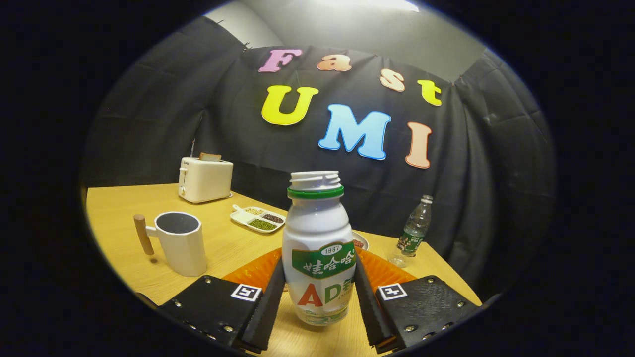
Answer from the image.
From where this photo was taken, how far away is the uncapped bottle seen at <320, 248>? 3.6 inches
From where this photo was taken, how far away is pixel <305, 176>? 3.8 inches
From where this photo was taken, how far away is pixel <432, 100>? 26.5 inches
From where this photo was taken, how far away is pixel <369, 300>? 2.6 inches
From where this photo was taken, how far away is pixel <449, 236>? 24.6 inches
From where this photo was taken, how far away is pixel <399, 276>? 3.2 inches
